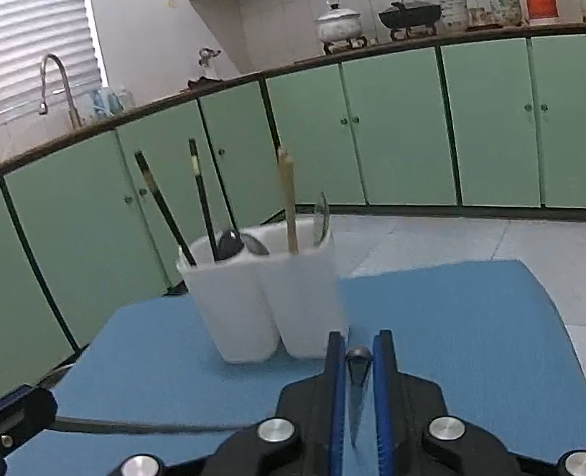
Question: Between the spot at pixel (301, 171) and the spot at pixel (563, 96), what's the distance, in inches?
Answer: ~54.2 inches

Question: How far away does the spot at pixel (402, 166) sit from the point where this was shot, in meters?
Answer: ~1.946 meters

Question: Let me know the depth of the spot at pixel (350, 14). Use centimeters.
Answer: ~201.3 centimeters

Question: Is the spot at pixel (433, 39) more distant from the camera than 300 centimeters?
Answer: nope

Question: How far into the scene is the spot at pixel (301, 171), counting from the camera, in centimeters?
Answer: ~233.5 centimeters

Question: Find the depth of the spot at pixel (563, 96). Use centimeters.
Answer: ~135.7 centimeters

